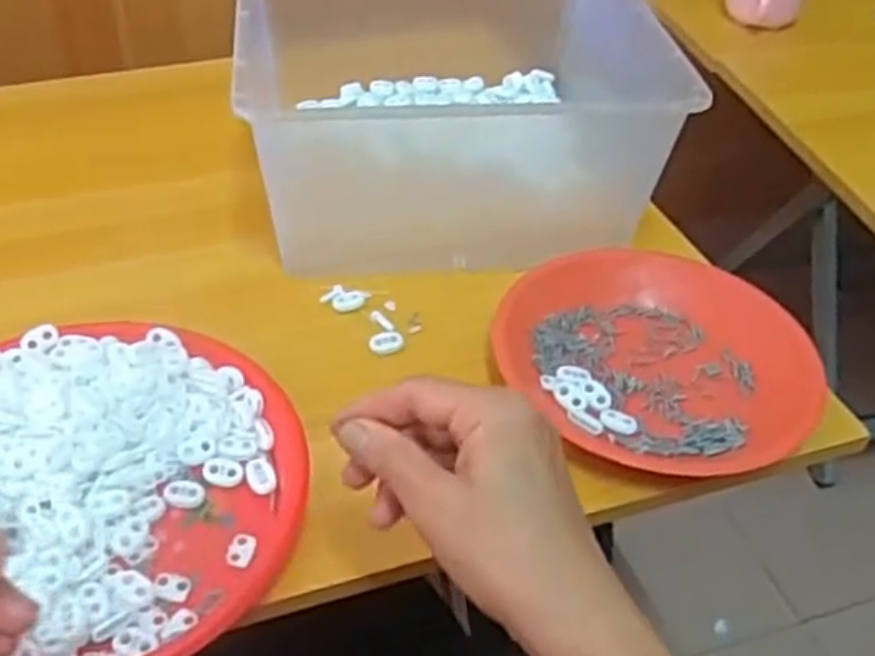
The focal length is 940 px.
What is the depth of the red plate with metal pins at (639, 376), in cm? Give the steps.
Edge pixels: (491, 329), (826, 399)
Actual size ≈ 21.5 cm
Apparent size = √((826 - 491)² + (399 - 329)²) = 342 px
Distance from the camera = focal length · actual size / apparent size = 940 · 21.5 / 342 = 59.1 cm
